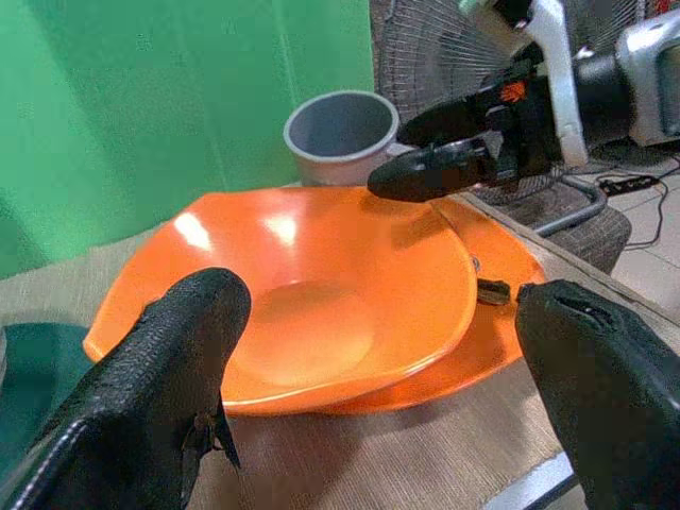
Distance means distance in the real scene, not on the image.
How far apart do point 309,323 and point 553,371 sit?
0.197m

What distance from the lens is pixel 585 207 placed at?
747 mm

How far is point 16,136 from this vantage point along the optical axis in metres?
0.314

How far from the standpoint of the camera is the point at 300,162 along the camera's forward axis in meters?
0.301

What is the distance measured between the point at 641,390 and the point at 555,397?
2.3 centimetres

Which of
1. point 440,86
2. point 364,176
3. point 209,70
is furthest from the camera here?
point 440,86

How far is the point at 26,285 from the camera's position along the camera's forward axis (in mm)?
356

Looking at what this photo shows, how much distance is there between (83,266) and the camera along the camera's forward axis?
36.7 centimetres

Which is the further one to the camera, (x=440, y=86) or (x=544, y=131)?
(x=440, y=86)

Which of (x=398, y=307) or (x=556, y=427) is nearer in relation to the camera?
(x=556, y=427)

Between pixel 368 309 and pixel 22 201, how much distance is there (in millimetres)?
285

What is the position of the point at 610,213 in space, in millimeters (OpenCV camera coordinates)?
(471, -74, 758)

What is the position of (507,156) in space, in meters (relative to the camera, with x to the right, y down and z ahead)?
(0.092, -0.055, 0.241)

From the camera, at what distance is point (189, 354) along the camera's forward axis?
7.1 cm

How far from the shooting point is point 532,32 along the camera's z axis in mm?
206

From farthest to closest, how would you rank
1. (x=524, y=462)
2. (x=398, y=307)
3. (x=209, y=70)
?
(x=209, y=70), (x=398, y=307), (x=524, y=462)

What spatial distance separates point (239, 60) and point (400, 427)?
11.93 inches

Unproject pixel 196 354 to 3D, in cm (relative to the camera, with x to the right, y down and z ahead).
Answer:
(-2.5, 1.7, 7.3)

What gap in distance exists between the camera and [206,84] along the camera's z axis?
35.2 centimetres

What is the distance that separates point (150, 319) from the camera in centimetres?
7.2

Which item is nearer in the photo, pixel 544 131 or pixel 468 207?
pixel 544 131

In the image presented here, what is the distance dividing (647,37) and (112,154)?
35.9 centimetres

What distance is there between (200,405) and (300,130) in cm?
27.6
